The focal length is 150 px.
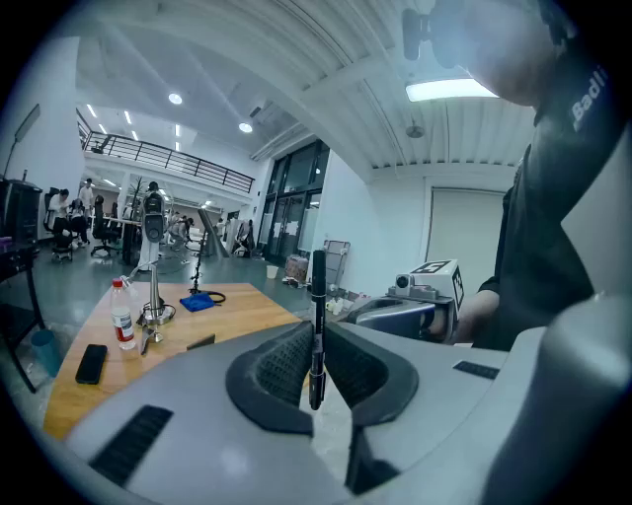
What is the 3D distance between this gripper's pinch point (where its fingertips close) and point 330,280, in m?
2.871

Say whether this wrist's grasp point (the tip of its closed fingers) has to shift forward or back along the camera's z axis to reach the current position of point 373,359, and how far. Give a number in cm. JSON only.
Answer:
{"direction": "back", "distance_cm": 4.9}

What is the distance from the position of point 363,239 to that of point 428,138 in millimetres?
1885

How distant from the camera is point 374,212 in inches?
101.07

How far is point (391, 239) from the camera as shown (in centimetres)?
234.5

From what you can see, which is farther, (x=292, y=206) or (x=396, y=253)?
(x=292, y=206)

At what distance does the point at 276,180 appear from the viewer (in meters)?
5.465

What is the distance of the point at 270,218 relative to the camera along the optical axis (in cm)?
536.2

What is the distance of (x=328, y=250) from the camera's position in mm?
3103

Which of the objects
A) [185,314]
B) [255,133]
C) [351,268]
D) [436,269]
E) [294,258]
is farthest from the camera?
[255,133]

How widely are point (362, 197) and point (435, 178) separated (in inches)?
53.20

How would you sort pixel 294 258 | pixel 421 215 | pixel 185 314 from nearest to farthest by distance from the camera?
pixel 185 314
pixel 421 215
pixel 294 258

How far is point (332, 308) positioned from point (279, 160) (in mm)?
5924

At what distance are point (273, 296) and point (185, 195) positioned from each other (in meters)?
5.496

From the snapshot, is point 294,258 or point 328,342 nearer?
point 328,342

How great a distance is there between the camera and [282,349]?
0.076m

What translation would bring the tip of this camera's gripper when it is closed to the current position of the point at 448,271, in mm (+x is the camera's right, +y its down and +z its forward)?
(158, -28, 39)

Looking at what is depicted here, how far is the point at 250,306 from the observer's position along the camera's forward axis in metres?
0.820

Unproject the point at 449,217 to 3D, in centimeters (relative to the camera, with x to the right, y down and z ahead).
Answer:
(212.1, -54.1, 187.0)

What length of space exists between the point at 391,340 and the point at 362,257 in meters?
2.686

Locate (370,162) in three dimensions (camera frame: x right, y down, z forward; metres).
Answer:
(0.986, -1.617, 2.371)

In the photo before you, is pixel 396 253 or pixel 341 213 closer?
pixel 396 253

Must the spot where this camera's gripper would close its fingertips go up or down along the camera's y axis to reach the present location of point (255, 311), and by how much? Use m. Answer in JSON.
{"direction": "down", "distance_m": 0.288}

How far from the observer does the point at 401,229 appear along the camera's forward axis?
225.5cm

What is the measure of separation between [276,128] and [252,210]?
10.872 feet

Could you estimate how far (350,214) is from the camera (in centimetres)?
287.9

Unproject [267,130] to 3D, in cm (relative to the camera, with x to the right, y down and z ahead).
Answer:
(-174.1, -429.8, 429.2)
